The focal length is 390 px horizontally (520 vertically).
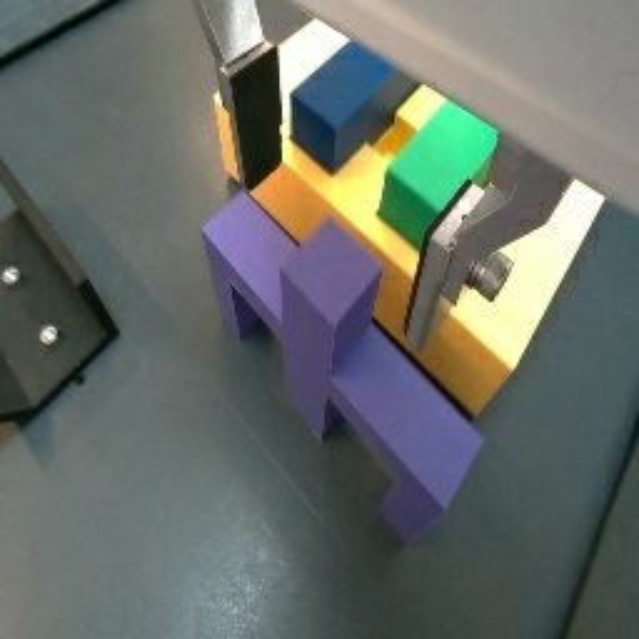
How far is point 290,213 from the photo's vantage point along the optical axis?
27.2 centimetres

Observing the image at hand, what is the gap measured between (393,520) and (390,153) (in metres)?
0.19

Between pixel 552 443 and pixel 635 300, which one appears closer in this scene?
pixel 552 443

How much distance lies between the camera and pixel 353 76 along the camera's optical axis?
23.9cm

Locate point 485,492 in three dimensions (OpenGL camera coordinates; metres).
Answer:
(0.100, -0.075, -0.223)

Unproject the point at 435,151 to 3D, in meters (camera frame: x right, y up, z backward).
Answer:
(0.068, 0.070, -0.215)

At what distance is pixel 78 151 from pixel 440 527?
0.35 meters

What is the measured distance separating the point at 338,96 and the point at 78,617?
25.3 cm

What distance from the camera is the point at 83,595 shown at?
0.20 metres

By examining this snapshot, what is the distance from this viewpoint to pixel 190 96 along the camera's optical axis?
354 millimetres

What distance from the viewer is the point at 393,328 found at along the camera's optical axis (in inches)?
9.84

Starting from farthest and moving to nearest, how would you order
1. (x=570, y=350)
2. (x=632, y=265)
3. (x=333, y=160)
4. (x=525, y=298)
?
(x=632, y=265) > (x=570, y=350) > (x=333, y=160) > (x=525, y=298)

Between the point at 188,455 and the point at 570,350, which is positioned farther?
the point at 570,350

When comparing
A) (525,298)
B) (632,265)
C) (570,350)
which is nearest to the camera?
(525,298)

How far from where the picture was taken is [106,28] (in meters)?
0.39

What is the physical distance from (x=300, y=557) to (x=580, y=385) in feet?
0.64

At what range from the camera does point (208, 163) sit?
32.1cm

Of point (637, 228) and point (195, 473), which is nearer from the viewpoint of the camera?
point (195, 473)

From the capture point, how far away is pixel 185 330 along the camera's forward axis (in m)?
0.26

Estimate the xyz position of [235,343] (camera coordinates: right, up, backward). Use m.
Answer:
(-0.050, -0.012, -0.256)

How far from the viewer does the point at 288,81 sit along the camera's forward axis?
0.915ft

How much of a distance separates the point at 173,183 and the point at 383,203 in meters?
0.18

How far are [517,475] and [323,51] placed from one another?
257mm
